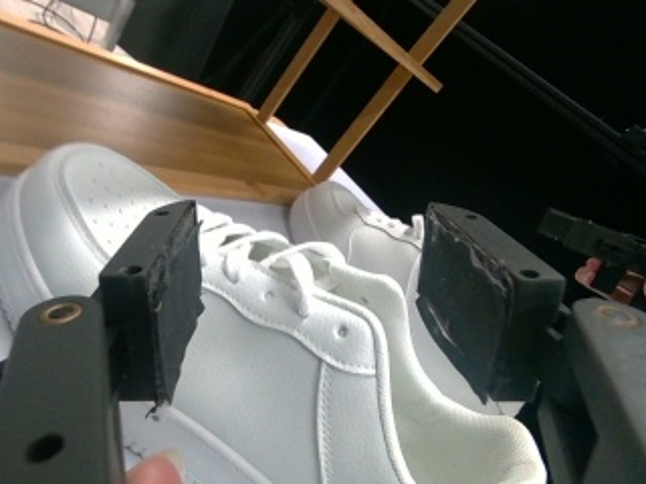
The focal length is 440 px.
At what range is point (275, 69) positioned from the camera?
1.71 m

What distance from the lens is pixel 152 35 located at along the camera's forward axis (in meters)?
2.04

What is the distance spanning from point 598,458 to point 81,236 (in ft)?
0.61

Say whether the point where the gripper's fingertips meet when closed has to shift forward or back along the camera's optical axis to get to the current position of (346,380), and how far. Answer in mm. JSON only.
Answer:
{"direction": "forward", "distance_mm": 37}

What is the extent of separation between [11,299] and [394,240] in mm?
266

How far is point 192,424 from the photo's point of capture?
156mm

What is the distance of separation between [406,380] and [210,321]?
0.09 meters

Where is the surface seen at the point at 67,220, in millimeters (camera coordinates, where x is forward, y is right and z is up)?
(181, -111, 9)

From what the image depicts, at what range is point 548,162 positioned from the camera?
1.22 meters

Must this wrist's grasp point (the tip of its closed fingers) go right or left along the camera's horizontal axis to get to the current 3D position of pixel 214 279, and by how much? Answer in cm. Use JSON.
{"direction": "left", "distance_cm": 4.1}

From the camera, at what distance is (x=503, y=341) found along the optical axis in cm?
8.5

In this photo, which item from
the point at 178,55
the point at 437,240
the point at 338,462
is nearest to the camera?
the point at 437,240

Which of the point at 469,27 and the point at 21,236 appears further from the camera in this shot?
the point at 469,27

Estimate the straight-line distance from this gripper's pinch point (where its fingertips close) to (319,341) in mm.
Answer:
49

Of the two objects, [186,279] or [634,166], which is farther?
[634,166]

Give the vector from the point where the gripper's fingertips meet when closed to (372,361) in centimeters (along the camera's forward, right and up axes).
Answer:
(3.7, 1.7, -3.3)

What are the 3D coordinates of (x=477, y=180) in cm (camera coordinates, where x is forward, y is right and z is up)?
(130.6, 44.2, 17.8)

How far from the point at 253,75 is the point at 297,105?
25.9 cm

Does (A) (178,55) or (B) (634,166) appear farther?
(A) (178,55)

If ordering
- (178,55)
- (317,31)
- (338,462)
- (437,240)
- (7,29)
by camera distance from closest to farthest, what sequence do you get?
1. (437,240)
2. (338,462)
3. (7,29)
4. (317,31)
5. (178,55)

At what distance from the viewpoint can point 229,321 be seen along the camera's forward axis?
0.524 ft

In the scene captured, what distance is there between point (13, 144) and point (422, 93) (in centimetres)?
128.8

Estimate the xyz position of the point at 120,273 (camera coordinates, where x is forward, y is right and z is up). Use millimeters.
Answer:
(73, -35, -5)

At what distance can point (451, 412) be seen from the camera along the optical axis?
187 millimetres

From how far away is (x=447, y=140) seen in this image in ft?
4.42

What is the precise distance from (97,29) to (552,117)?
194.9 cm

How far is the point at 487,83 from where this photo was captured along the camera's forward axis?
4.227ft
